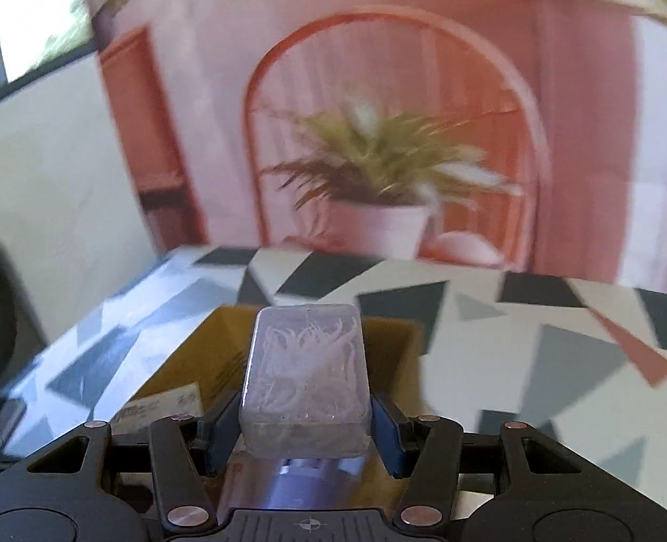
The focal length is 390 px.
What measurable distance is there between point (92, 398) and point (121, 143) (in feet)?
1.77

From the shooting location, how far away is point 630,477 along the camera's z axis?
0.20 m

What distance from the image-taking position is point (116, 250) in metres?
1.22

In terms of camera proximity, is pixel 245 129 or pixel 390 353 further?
pixel 245 129

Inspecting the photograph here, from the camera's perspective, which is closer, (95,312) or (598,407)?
(598,407)

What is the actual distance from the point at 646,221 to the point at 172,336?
59.2cm

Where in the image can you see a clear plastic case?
(306, 377)

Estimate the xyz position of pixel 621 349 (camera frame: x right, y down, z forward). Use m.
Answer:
(0.292, 0.070, 0.318)

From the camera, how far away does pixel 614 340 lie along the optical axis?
13.03 inches

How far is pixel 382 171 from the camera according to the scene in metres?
0.50

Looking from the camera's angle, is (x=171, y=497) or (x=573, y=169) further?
(x=573, y=169)

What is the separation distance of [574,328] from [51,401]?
59.5 centimetres

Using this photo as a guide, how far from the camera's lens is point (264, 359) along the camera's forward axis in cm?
14.0

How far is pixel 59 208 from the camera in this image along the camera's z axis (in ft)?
3.61

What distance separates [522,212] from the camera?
0.44 meters

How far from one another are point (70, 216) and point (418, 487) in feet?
4.63

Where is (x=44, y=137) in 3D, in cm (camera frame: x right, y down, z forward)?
(-92.7, -46.4, 99.2)

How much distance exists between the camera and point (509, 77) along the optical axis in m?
0.36
